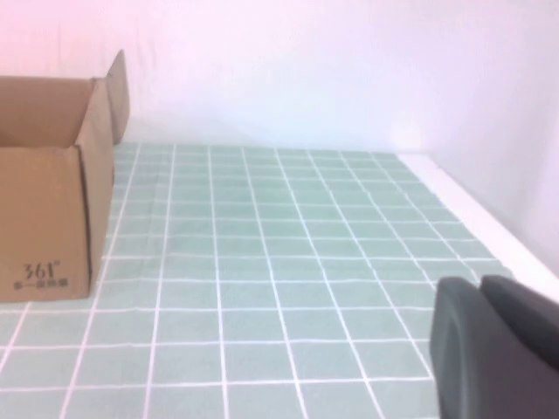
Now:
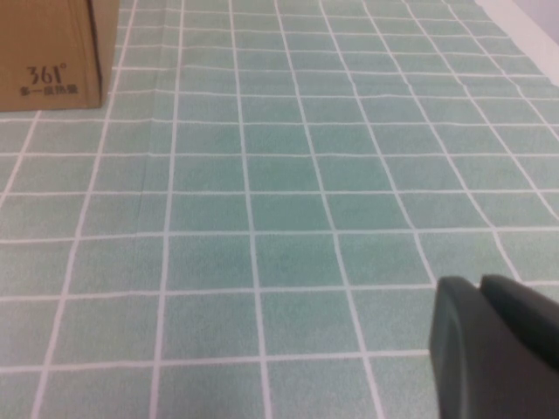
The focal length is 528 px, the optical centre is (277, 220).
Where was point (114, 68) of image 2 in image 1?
[104, 257]
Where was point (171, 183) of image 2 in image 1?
[151, 375]
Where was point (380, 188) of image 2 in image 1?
[351, 375]
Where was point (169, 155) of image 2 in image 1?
[150, 345]
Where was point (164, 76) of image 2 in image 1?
[150, 264]
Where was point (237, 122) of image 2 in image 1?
[215, 309]
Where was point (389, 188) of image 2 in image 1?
[360, 376]
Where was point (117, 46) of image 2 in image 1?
[108, 236]
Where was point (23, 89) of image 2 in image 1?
[16, 284]
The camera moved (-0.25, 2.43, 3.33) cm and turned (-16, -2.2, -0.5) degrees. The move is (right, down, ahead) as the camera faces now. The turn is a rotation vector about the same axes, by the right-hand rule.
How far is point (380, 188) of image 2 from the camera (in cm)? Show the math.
Match in image 1: (351, 375)
Lens distortion: small
With the camera's turn undone = (351, 375) rotated by (16, 2.2, 0.5) degrees = (368, 224)
Shift in y = 224 − 188 = 36 px
Pixels from centre = 224 − 220 = 4 px
Depth = (focal length × move down − pixels from centre × move ahead) ÷ shift = (528 × 2.43 − 4 × 3.33) ÷ 36 = (1283.04 − 13.32) ÷ 36 = 1269.72 ÷ 36 = 35.3 cm
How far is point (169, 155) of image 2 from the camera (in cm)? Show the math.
Match in image 1: (150, 345)
Lens distortion: small
With the camera's turn undone = (150, 345) rotated by (16, 2.2, 0.5) degrees = (174, 194)
Shift in y = 194 − 155 = 39 px
Pixels from centre = 194 − 220 = -26 px
Depth = (focal length × move down − pixels from centre × move ahead) ÷ shift = (528 × 2.43 − (-26) × 3.33) ÷ 39 = (1283.04 − (-86.58)) ÷ 39 = 1369.62 ÷ 39 = 35.1 cm
